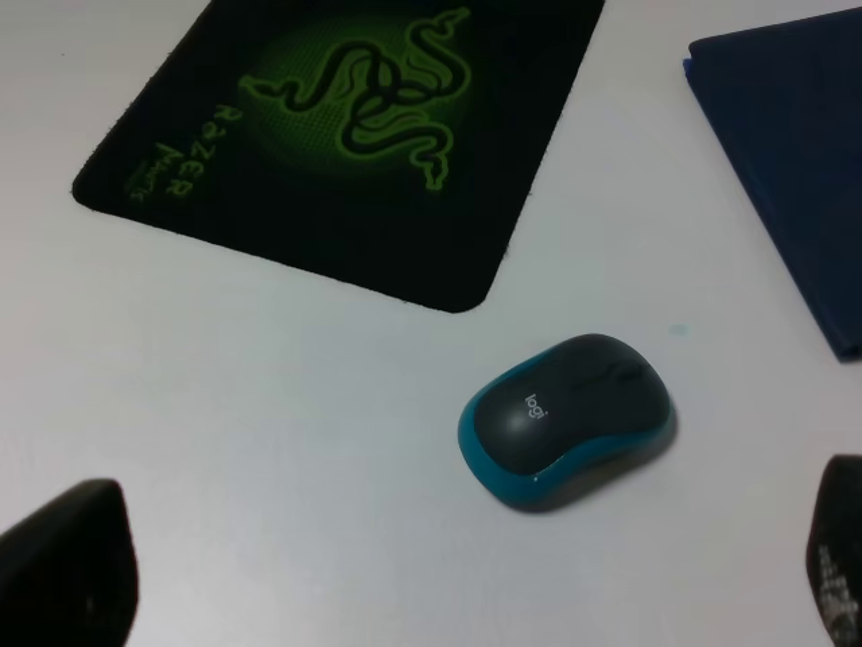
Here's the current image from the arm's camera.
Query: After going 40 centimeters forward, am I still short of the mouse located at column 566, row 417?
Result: No
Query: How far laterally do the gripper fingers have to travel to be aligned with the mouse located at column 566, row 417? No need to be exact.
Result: 2 inches right
